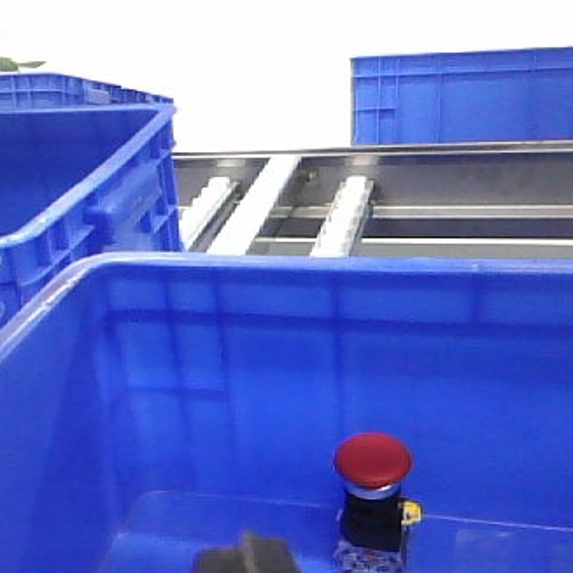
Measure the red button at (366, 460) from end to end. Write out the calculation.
Real size ≈ 3.6 cm
Opposite edges: (335, 460), (410, 460)
Size in pixels = 410 - 335 = 75 px
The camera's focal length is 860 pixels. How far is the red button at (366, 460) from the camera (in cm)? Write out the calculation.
Distance = focal length × real size / size in pixels = 860 × 3.6 / 75 = 41.3 cm
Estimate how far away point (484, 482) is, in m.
0.462
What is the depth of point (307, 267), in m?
0.422
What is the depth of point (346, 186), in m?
1.043
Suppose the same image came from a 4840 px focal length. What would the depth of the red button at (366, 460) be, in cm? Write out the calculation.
Distance = focal length × real size / size in pixels = 4840 × 3.6 / 75 = 232.3 cm
